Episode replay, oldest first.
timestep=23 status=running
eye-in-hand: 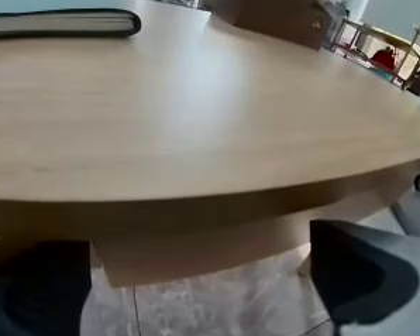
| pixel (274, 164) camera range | 6.5 centimetres |
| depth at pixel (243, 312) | 41.9 centimetres |
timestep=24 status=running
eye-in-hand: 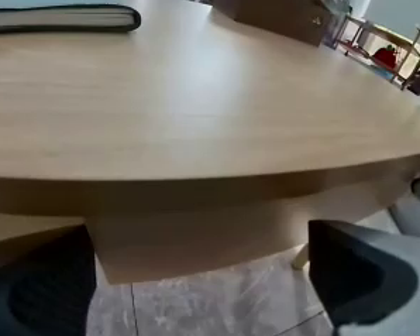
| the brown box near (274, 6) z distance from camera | 27.1 centimetres |
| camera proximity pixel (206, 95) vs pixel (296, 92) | Pixel (206, 95) |
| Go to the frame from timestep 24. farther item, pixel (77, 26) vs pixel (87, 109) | Pixel (77, 26) |
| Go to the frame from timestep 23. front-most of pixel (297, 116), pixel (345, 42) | Pixel (297, 116) |
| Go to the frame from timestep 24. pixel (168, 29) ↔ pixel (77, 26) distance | 6.7 centimetres |
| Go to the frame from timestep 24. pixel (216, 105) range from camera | 8.3 centimetres |
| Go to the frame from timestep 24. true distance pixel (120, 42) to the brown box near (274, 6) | 30.6 centimetres |
